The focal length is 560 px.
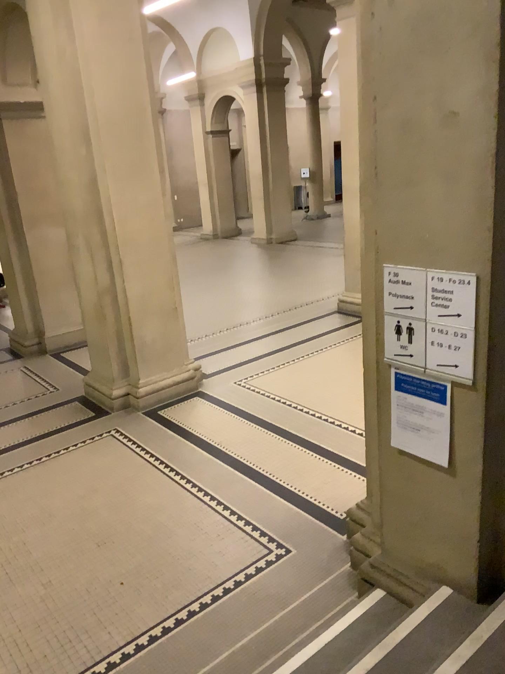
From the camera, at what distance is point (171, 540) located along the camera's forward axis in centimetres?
361

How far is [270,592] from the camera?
3.11m

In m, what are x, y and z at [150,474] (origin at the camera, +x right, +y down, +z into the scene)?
(-0.80, 1.14, 4.42)

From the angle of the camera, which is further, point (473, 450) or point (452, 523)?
point (452, 523)

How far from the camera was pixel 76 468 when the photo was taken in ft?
15.0

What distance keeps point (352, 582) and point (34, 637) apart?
5.66ft

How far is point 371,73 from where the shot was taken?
2.29m

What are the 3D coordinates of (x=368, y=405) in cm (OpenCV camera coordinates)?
(57, 37, 273)

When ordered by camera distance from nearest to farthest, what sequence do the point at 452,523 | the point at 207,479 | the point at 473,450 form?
the point at 473,450, the point at 452,523, the point at 207,479

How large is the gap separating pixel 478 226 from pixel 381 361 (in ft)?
2.60

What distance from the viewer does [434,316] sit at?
230 cm

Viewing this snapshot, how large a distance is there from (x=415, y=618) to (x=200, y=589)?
1.25 m

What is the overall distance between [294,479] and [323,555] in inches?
33.6

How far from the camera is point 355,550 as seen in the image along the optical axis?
3.08 meters

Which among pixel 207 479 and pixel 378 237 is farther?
pixel 207 479

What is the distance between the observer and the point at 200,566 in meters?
3.36

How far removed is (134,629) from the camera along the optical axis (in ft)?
9.55

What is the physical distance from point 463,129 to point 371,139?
46 cm

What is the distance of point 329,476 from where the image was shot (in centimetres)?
420

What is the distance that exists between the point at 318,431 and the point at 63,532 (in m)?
2.23

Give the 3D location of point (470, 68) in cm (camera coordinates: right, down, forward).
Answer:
(76, -90, 193)

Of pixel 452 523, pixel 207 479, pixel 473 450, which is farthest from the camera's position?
pixel 207 479
